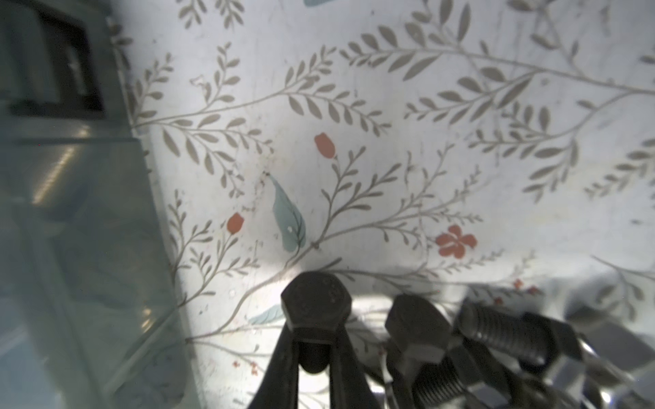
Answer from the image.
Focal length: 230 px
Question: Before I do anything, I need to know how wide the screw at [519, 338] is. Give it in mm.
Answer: It measures about 13 millimetres.

